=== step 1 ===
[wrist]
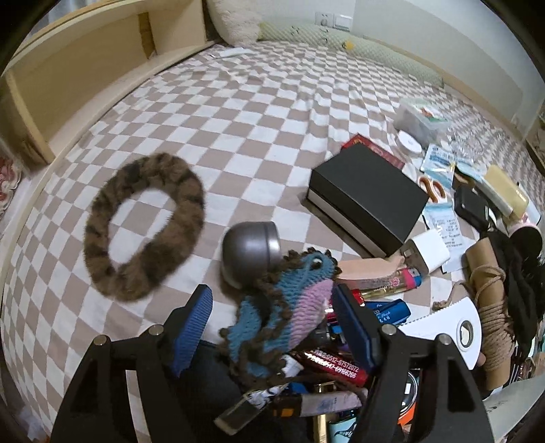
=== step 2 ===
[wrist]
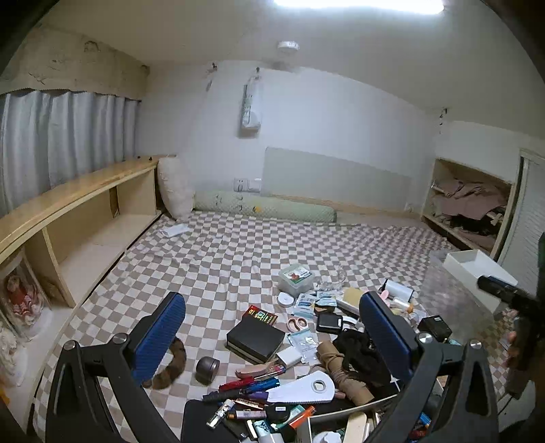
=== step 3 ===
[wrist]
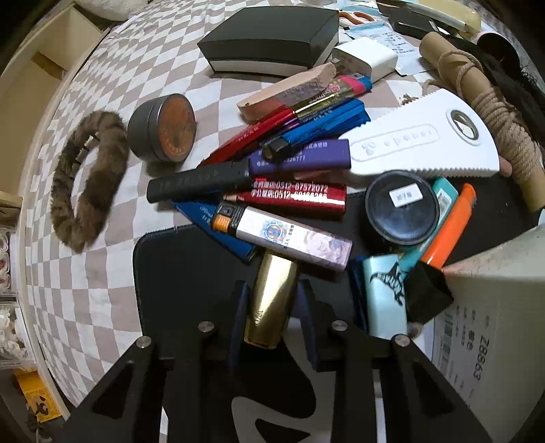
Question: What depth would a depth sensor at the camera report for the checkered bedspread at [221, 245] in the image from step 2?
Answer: It's roughly 88.5 cm from the lens.

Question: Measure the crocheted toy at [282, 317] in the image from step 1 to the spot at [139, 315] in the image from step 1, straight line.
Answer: 12.7 cm or so.

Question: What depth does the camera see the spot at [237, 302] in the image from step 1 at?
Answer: 16.8 cm, roughly.

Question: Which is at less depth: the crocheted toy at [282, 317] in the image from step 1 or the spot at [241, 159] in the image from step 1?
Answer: The crocheted toy at [282, 317] in the image from step 1 is nearer.

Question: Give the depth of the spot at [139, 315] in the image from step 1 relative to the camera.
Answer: Estimated at 14.8 cm.

